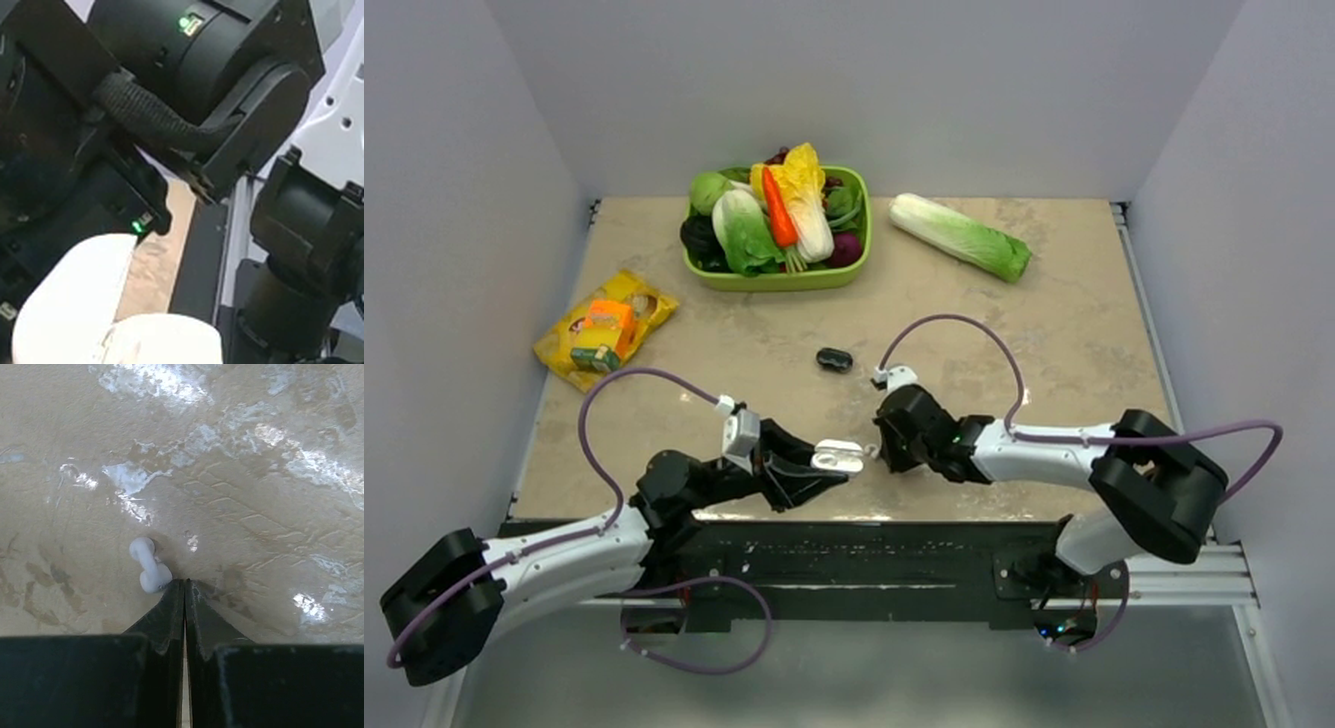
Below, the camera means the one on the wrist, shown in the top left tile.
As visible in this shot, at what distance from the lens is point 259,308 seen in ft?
1.600

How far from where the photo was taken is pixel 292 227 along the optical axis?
17.43 inches

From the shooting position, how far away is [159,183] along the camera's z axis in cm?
26.1

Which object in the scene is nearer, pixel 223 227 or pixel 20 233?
pixel 20 233

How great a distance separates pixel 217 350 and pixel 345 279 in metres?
0.337

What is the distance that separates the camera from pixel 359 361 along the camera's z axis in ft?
1.712

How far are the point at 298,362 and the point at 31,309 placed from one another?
0.389 m

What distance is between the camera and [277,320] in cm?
47.9

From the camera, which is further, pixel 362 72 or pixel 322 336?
pixel 322 336

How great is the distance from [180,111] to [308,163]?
20.5cm

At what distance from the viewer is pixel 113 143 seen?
237 mm

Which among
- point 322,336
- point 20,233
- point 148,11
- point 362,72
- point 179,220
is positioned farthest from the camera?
point 179,220

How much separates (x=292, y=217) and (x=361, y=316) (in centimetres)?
19.3

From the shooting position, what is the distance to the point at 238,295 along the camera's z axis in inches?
21.92

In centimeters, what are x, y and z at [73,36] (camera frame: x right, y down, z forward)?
(-3.1, -4.1, 20.7)

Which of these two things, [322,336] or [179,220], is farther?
[179,220]

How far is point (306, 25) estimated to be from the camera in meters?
0.259

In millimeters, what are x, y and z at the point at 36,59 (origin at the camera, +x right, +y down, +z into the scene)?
(-40, -33, 199)

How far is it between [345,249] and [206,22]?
228 millimetres

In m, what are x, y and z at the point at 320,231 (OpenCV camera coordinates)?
(0.086, 0.031, 0.430)

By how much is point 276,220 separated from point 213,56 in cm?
22.6

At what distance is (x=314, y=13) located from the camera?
265mm

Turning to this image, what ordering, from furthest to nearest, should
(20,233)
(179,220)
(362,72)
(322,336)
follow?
1. (179,220)
2. (322,336)
3. (362,72)
4. (20,233)
